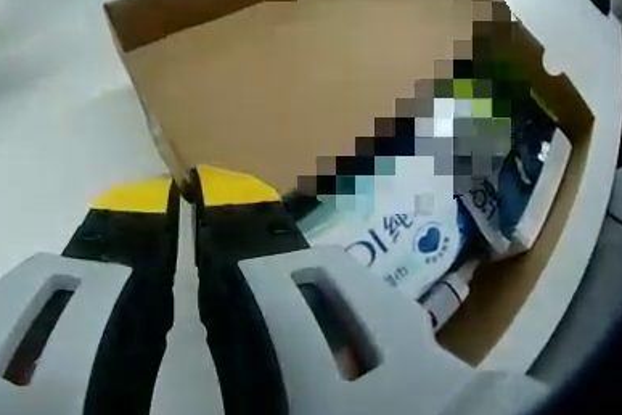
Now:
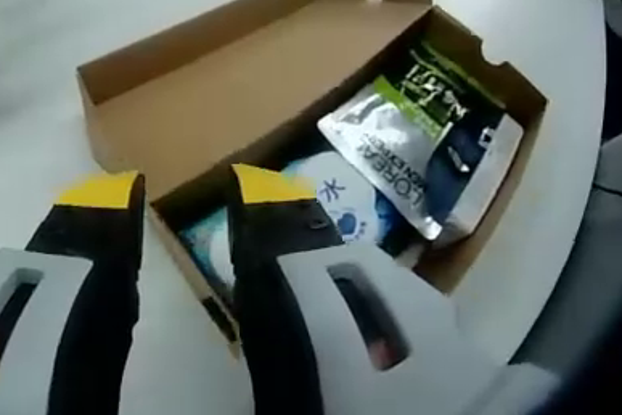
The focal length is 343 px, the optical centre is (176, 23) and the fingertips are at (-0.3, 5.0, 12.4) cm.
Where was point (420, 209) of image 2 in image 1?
[493, 223]
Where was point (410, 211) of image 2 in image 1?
[485, 225]
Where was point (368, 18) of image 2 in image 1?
out of view
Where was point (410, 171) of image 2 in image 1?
[486, 182]
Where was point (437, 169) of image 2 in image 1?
[508, 181]
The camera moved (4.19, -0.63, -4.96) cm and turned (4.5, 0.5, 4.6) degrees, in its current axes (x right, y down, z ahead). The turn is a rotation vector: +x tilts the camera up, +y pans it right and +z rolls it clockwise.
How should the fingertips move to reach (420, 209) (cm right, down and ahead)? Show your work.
Same point in image 1: (493, 223)
Lens distortion: too large to triangulate
Estimated depth ≈ 14.8 cm
Right of the camera ≈ 15.2 cm
Down from the camera ≈ 11.6 cm
Offset = (right, down, depth) - fingertips = (15.2, 11.6, 14.8) - (-0.3, 5.0, 12.4) = (15.5, 6.6, 2.4) cm
Between the fingers? no
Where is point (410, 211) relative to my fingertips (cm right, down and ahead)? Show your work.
Same point in image 1: (485, 225)
Lens distortion: too large to triangulate
Estimated depth ≈ 14.9 cm
Right of the camera ≈ 14.4 cm
Down from the camera ≈ 11.6 cm
Offset = (right, down, depth) - fingertips = (14.4, 11.6, 14.9) - (-0.3, 5.0, 12.4) = (14.7, 6.6, 2.5) cm
Between the fingers? no
